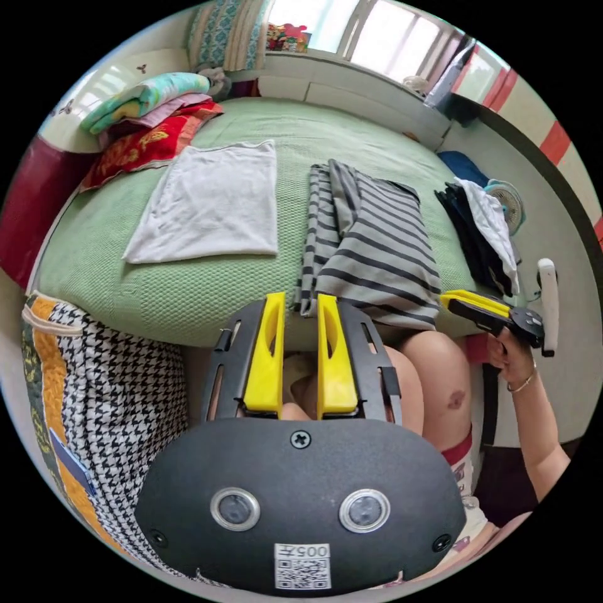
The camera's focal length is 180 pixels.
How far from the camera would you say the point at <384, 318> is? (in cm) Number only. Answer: 31.2
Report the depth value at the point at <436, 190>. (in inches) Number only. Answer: 20.8
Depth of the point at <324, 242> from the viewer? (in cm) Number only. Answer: 31.2
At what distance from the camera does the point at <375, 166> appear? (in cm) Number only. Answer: 49.2
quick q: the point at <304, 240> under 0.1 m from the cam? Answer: no
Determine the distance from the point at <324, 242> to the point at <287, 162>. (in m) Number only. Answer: 0.293
